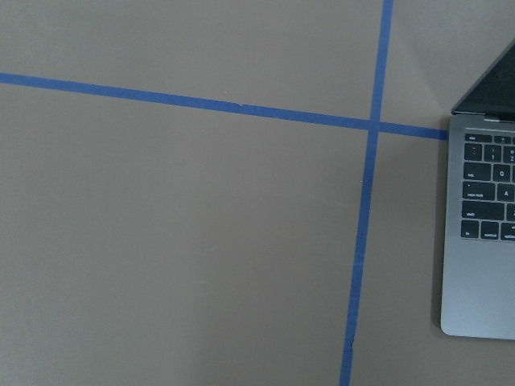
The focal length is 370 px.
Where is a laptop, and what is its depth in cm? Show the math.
Pixel: (478, 285)
Endpoints: (477, 80), (477, 336)
Apparent size = 336 - 80 = 256 px
Real size ≈ 24.0 cm
Depth = focal length * real size / apparent size = 370 * 24.0 / 256 = 34.7 cm
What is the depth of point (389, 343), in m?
0.37
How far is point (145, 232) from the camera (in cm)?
36.7
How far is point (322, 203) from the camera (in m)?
0.37
